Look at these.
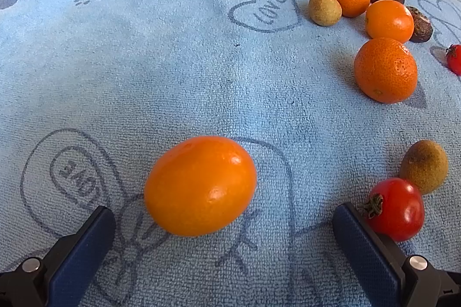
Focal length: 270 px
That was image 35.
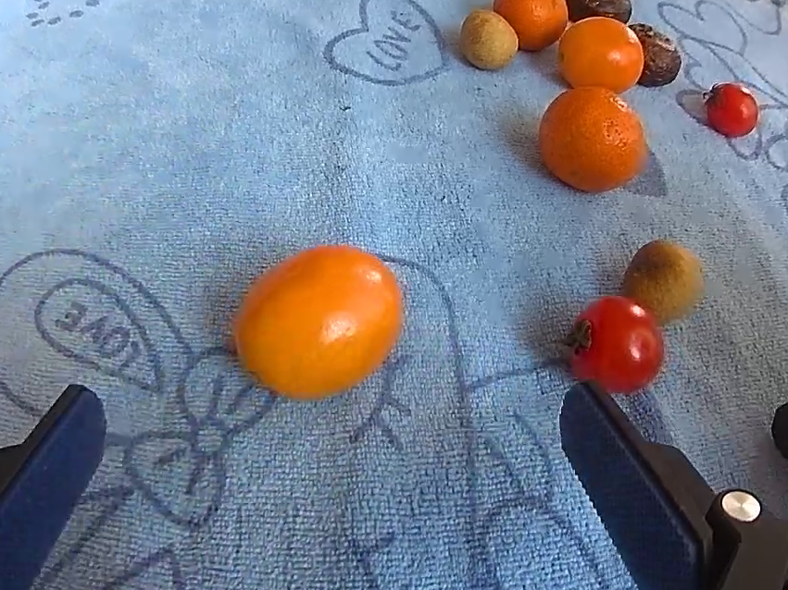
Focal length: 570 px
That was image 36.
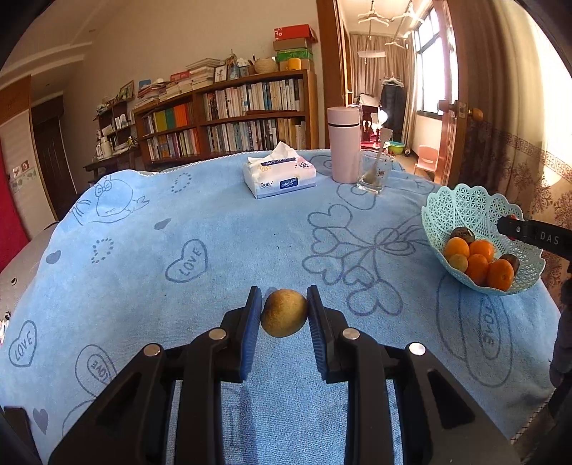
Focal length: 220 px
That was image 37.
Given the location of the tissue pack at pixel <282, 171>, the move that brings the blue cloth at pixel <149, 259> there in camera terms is 19.3 centimeters right, 15.3 centimeters up and 12.1 centimeters forward.
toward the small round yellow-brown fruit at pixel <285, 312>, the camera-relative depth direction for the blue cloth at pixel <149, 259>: closer
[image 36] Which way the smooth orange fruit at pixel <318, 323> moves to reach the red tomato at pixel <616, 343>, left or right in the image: right.
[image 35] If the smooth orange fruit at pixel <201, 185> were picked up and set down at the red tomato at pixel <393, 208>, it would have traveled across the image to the right.
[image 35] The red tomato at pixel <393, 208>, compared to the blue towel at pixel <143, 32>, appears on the right side in the image.
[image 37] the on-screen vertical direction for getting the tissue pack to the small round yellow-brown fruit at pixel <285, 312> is down
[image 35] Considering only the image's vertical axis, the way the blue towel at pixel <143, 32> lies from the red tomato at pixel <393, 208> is up.
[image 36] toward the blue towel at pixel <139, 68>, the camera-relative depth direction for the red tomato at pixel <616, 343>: farther
